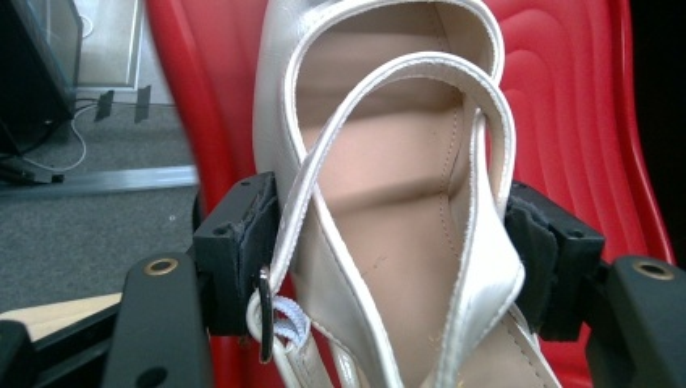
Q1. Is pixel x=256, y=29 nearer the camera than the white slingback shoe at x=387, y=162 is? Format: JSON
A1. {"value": false}

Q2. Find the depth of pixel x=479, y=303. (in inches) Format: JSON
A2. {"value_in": 2.8}

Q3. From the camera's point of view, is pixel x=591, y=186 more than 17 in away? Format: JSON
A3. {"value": false}

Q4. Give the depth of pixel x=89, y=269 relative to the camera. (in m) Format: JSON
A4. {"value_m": 1.058}

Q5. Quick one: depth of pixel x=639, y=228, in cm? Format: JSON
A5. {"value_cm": 22.8}

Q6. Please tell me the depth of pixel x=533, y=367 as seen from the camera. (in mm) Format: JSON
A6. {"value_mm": 77}

